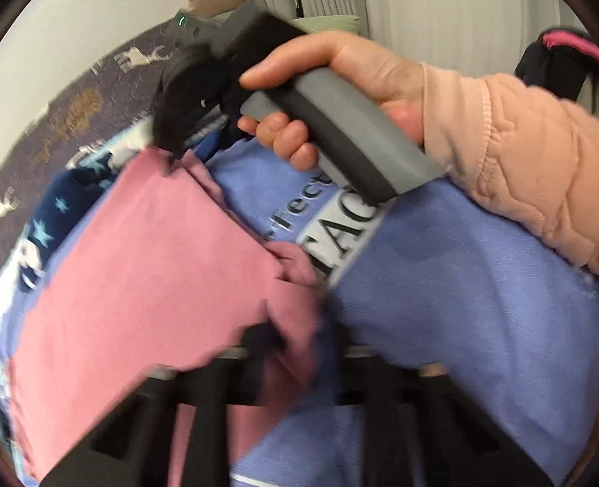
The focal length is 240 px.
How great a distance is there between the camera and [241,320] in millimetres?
122

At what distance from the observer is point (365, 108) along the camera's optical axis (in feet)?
0.331

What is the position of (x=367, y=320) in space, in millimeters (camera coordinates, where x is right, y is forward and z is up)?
(34, 113, -39)

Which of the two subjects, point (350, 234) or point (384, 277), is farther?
point (350, 234)

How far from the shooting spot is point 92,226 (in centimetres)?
21.3

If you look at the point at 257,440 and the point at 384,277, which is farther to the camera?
the point at 384,277

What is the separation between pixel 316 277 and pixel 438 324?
71 millimetres

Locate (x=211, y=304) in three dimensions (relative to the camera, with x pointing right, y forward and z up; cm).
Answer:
(-5.1, 13.1, -3.5)

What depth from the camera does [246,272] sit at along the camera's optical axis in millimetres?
138

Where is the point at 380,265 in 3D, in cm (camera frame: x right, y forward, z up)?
(4.5, 13.0, -1.2)

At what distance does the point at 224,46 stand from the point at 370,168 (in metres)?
0.107

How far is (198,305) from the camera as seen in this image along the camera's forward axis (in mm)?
132

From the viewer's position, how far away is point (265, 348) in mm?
93

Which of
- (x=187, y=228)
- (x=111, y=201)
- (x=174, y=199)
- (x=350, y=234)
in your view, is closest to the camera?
(x=350, y=234)

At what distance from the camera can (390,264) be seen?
5.08 inches

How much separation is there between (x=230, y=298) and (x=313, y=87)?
12.5 cm

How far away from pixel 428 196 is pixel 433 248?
44 mm

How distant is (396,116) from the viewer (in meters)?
0.099

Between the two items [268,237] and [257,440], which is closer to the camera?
[257,440]

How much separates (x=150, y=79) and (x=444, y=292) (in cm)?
121.0

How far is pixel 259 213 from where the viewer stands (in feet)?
0.560

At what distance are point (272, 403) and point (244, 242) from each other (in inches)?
3.76

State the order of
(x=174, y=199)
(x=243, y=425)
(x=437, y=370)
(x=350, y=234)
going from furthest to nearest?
(x=174, y=199), (x=350, y=234), (x=243, y=425), (x=437, y=370)
